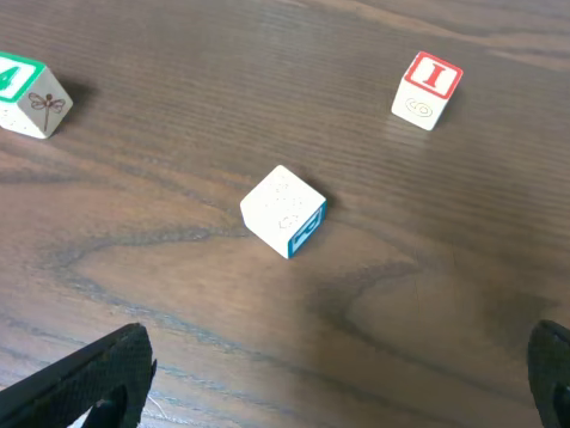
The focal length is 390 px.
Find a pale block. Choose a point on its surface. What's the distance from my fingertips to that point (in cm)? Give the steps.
Where the fingertips would meet: at (332, 353), depth ≈ 9.5 cm
Pale block: at (430, 79), depth ≈ 23.0 cm
Ahead = object depth − fingertip depth = 23.0 − 9.5 = 13.5 cm
Right of the fingertips ≈ 5.8 cm
Down from the fingertips ≈ -11.3 cm
Distance = √(ahead² + right² + down²) = √(13.5² + 5.8² + (-11.3)²) = 18.5 cm
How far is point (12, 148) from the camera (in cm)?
21.7
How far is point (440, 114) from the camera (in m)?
0.260
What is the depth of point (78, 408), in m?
0.072
